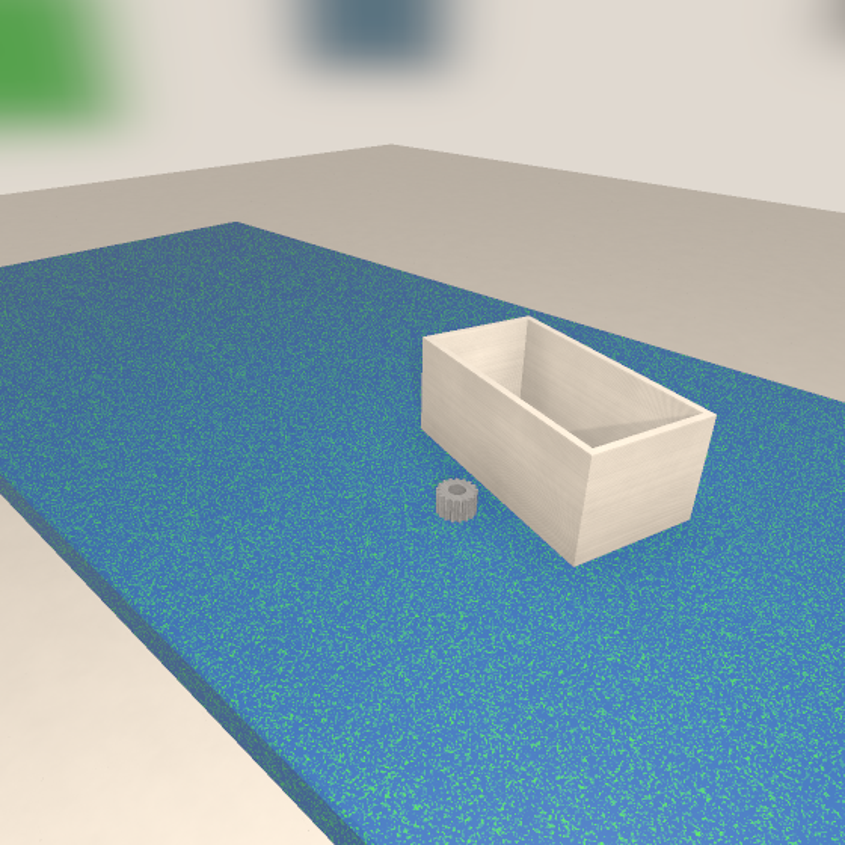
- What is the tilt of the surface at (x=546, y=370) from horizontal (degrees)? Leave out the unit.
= 90
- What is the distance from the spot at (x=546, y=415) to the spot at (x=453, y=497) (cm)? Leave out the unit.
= 15
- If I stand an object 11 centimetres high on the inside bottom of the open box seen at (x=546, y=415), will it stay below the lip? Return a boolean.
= False
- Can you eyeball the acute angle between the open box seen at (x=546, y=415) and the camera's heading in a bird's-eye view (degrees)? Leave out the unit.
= 30
